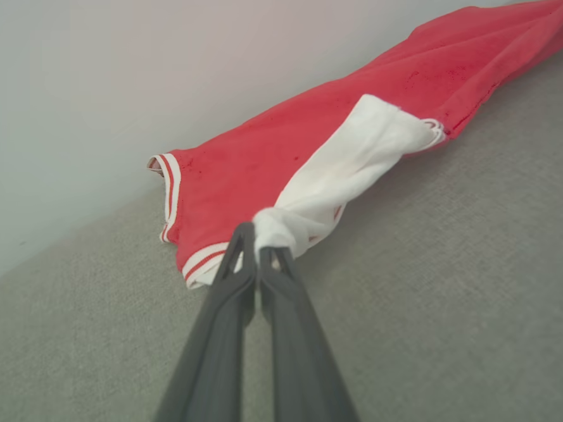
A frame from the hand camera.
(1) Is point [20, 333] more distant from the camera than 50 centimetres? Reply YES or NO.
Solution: NO
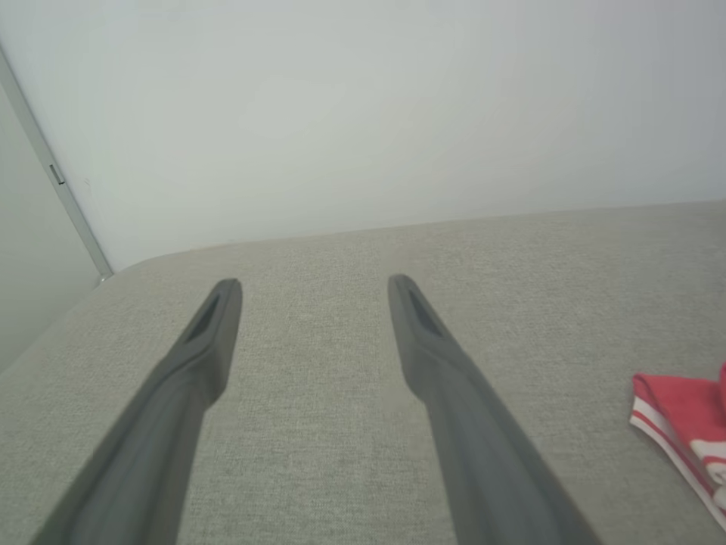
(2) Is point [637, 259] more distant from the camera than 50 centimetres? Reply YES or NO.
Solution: NO
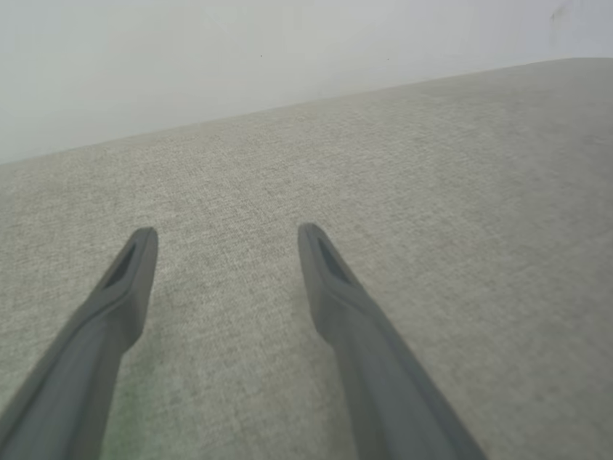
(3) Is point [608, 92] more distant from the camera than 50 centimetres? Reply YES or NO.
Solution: NO
